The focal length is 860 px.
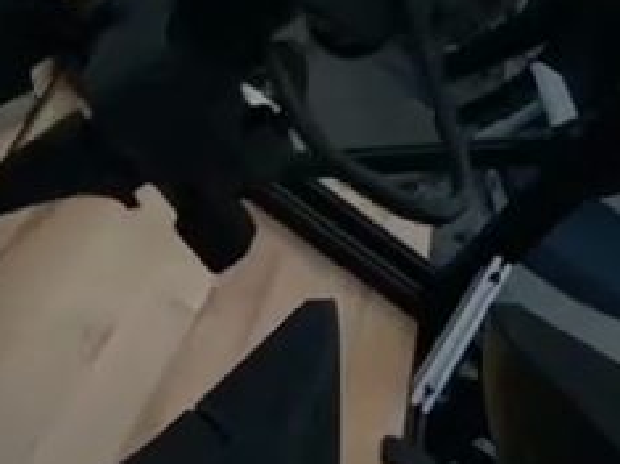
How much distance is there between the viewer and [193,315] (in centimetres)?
65.4

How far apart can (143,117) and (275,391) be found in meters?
0.209

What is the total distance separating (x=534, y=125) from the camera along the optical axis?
6.937ft

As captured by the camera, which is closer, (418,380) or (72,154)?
(72,154)

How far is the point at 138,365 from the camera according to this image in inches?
23.24

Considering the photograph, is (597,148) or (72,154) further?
(597,148)

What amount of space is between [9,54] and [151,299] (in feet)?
1.169

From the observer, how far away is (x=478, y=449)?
76.6cm

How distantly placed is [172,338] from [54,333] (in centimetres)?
9.3

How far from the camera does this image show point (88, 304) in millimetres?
600

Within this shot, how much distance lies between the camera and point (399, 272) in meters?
0.839

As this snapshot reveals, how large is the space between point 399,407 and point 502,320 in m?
0.650

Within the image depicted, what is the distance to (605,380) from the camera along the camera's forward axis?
80 mm

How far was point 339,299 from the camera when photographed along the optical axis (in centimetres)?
78.4

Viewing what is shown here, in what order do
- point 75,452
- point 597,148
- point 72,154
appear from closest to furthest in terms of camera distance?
point 72,154 < point 75,452 < point 597,148

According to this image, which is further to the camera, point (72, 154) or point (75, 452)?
point (75, 452)

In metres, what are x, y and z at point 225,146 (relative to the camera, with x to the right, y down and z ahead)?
(-0.029, -0.030, 0.294)

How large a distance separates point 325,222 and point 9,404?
0.378 m

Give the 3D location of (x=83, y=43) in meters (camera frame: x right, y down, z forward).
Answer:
(-0.081, -0.067, 0.304)

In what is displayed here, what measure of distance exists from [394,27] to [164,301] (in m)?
0.427

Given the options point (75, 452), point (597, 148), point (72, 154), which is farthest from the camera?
point (597, 148)

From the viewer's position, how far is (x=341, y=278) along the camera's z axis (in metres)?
0.809

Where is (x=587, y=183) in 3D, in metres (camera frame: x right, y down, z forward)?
(0.237, -0.042, 0.721)
